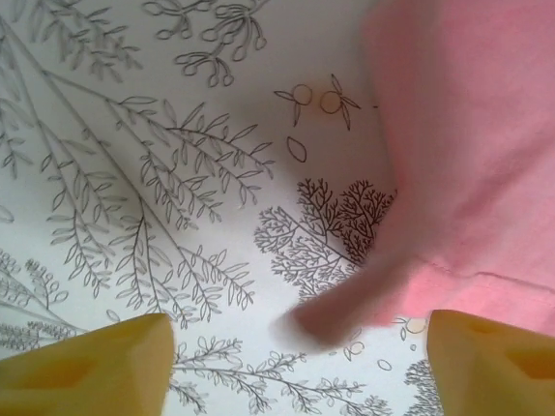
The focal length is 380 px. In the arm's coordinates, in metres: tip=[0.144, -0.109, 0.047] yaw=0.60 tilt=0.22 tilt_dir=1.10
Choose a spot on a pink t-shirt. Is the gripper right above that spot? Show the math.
Pink t-shirt: pixel (492, 151)
Where the gripper would land: (277, 253)
Error right in the image ≈ 0.075 m
Error up in the image ≈ 0.032 m
Image right, in the arm's axes = (cos(yaw), sin(yaw)) = (cos(0.60), sin(0.60)) = (0.825, 0.565)
Image up, in the arm's axes = (-sin(yaw), cos(yaw)) = (-0.565, 0.825)
Move = error right × image right + error up × image up = 0.075 × (0.825, 0.565) + 0.032 × (-0.565, 0.825) = (0.044, 0.069) m
Target = tip + move = (0.144, -0.109) + (0.044, 0.069) = (0.188, -0.040) m
Length of the move = √(0.044² + 0.069²) = 0.082 m
Lined up (within 0.02 m)? 0.082 ≥ 0.02, so no
